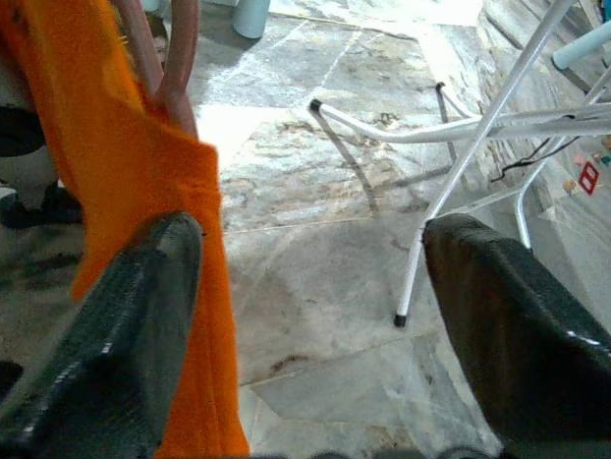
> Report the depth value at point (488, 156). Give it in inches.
Its depth is about 47.9 inches.
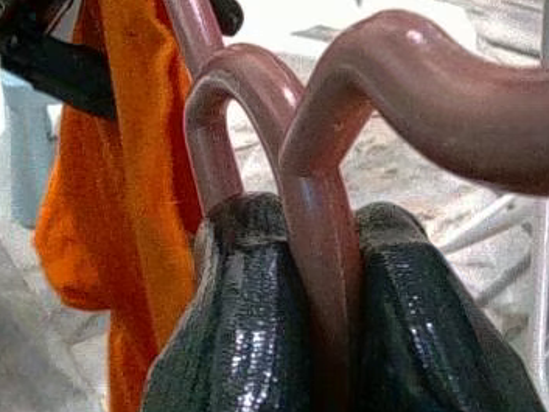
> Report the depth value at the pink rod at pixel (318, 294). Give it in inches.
Its depth is about 2.7 inches.
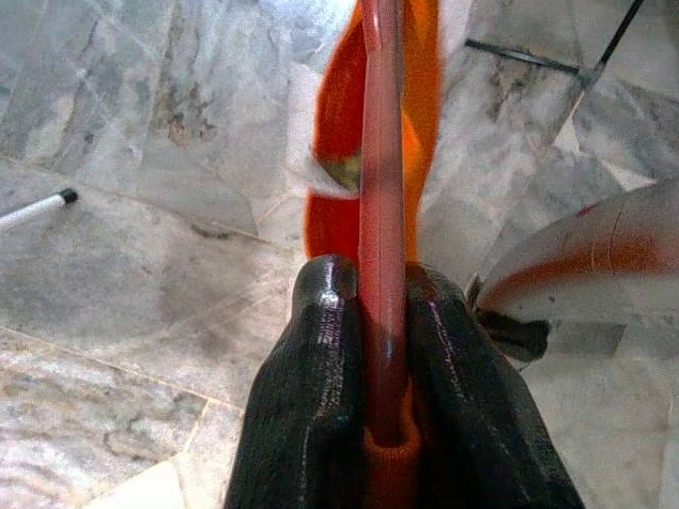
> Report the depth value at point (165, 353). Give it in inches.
Its depth is about 28.9 inches.
